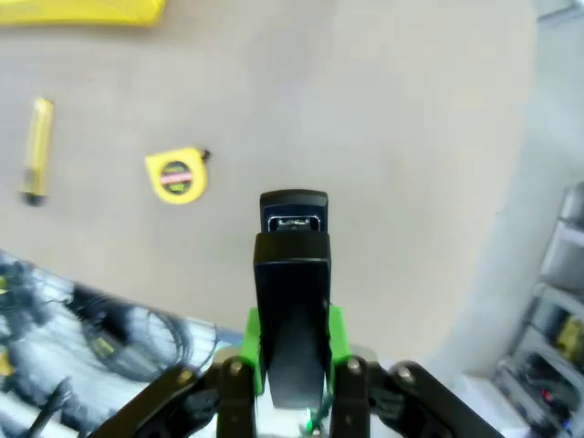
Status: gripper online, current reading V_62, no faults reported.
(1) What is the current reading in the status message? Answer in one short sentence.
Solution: The current reading is V_62.
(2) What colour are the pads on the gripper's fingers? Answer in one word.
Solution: Green
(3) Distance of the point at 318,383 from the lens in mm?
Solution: 130 millimetres
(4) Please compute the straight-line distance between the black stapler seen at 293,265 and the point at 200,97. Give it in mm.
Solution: 303 millimetres
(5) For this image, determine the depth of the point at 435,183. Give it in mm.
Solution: 381 millimetres
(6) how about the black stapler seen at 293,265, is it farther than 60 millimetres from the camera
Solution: Yes
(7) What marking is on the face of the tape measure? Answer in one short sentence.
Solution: It has a dark round label with a reddish band across it.
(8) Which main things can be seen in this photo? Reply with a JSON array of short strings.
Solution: ["stapler", "tape measure", "utility knife", "gripper fingers", "table", "cables", "storage bins"]
